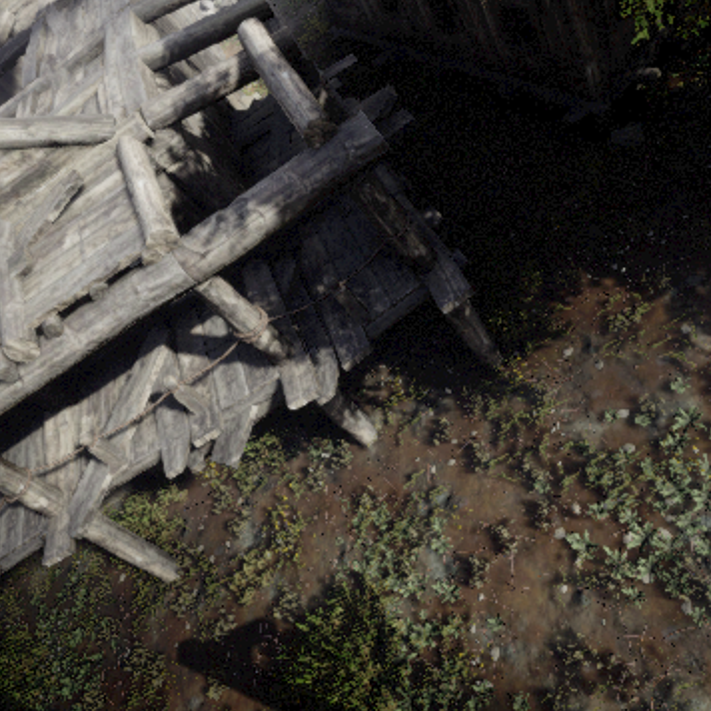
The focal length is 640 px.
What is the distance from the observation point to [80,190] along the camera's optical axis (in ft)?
28.4

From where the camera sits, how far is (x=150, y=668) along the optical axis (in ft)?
35.7

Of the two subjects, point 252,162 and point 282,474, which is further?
point 252,162

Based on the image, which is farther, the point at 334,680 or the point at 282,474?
the point at 282,474

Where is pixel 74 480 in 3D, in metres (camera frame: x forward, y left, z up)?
(9.94, 4.40, -1.91)

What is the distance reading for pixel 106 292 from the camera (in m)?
7.90

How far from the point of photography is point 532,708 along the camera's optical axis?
8225 mm

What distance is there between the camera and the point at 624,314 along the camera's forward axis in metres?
9.91

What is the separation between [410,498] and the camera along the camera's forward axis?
33.3ft

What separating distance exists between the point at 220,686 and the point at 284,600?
1.60 meters

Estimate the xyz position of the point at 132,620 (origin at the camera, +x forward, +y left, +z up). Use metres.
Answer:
(11.75, 4.03, -4.69)

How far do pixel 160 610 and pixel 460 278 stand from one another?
7.89 m

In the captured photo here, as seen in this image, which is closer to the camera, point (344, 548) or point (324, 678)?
point (324, 678)

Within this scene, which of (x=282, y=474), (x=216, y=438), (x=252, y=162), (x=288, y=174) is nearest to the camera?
(x=288, y=174)

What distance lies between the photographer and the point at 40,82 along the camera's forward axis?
11.8 m

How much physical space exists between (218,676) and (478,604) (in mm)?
4310

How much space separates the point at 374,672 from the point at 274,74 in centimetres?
811

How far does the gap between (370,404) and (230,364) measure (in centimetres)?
279

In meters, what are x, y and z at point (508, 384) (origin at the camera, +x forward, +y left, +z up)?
(10.30, -2.37, -0.41)

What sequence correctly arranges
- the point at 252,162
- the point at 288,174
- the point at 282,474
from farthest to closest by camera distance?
the point at 252,162 → the point at 282,474 → the point at 288,174

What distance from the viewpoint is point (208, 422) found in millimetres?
9271

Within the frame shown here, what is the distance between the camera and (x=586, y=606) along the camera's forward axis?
843 centimetres

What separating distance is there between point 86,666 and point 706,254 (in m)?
12.3
